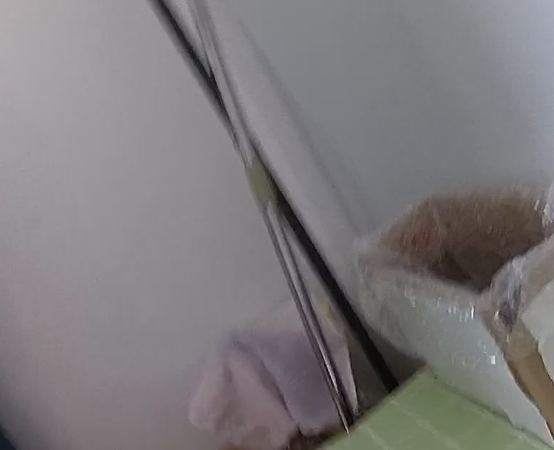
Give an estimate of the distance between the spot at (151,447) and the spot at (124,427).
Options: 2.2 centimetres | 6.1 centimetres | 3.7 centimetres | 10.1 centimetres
6.1 centimetres
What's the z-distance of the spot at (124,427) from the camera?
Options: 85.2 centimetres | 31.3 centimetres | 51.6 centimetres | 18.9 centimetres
85.2 centimetres
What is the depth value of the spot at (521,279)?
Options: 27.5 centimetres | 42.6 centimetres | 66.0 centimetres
27.5 centimetres
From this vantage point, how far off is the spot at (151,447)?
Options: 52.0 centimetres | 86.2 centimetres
86.2 centimetres
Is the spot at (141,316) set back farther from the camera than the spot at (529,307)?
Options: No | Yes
Yes
